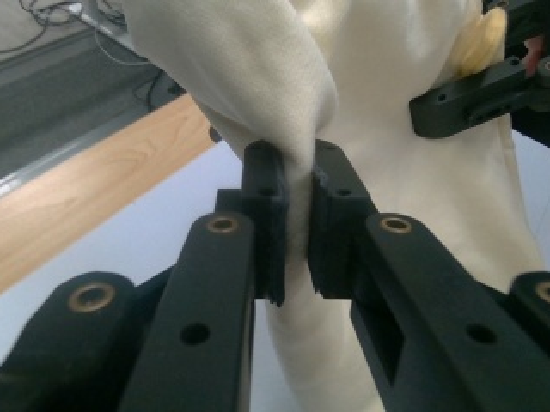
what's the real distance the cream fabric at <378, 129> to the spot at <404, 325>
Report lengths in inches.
4.6 in

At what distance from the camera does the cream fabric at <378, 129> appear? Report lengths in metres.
0.162 m

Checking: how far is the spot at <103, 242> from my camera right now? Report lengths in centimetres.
29.0 cm

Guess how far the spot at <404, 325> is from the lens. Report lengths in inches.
2.4 in

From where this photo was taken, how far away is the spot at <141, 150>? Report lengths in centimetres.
38.3 cm

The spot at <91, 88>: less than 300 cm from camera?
yes

